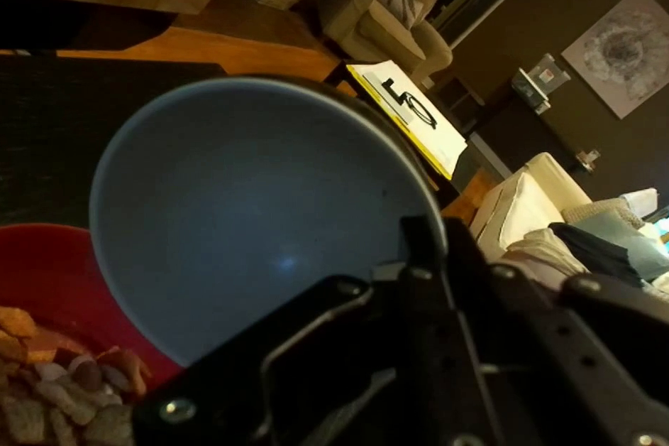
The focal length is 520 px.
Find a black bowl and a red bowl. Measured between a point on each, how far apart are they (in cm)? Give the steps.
Black bowl: at (259, 211), depth ~ 20.0 cm
Red bowl: at (18, 261), depth ~ 20.6 cm
Difference across the image ~ 9.8 cm
Depth difference = 20.6 - 20.0 = 0.6 cm
Distance = sqrt(difference across the image**2 + depth difference**2) = sqrt(9.8**2 + 0.6**2) = 9.8 cm
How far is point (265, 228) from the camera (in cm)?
20.2
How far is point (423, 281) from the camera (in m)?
0.12
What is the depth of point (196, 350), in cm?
19.2
